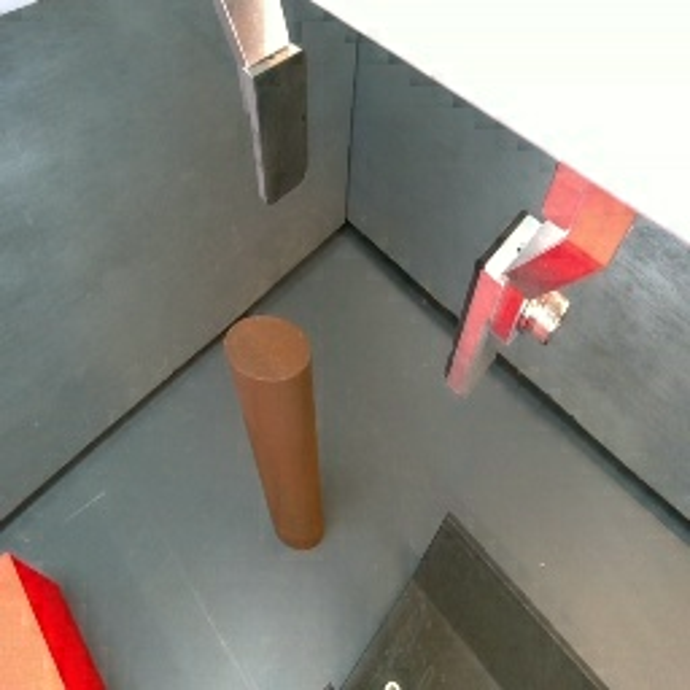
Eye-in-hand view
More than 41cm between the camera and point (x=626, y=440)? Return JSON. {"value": false}
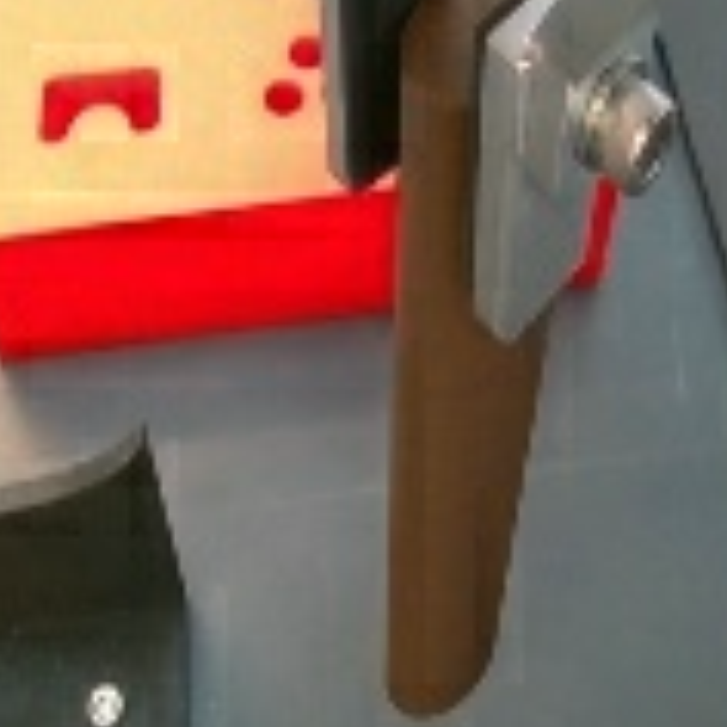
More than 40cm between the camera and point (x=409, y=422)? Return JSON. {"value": false}
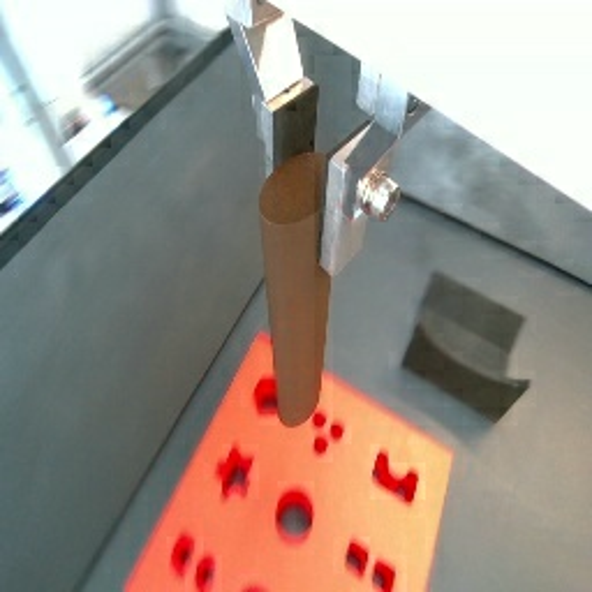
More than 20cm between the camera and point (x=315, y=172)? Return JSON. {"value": false}
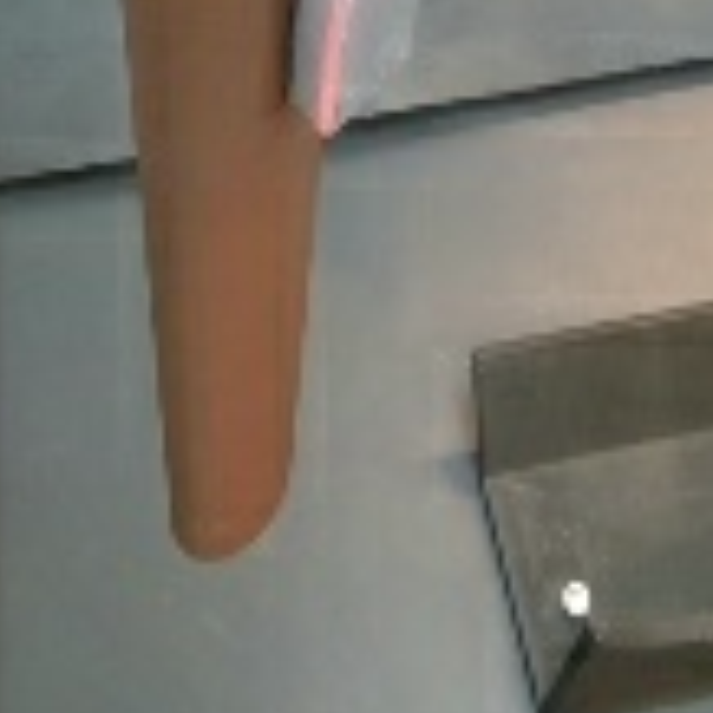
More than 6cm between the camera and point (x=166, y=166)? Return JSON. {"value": true}
